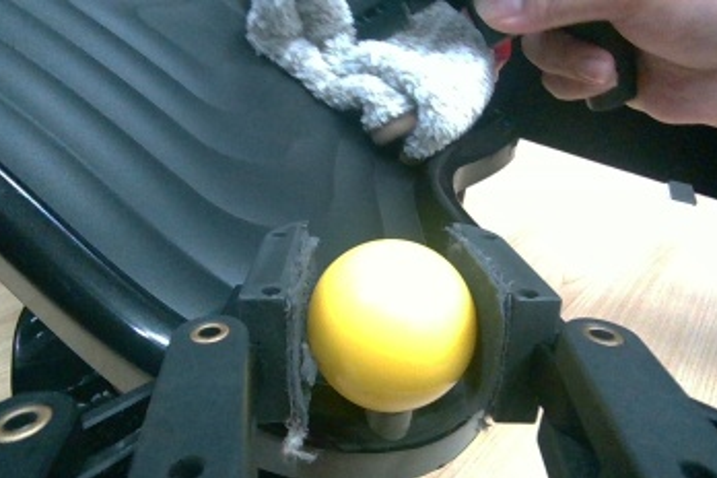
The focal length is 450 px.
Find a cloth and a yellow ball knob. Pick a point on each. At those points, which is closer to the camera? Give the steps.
Cloth: pixel (386, 62), depth ≈ 19.2 cm
Yellow ball knob: pixel (392, 320), depth ≈ 7.9 cm
Depths: 7.9 < 19.2
Answer: yellow ball knob
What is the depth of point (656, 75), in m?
0.197
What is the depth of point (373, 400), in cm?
8.1
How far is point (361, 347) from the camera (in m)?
0.079
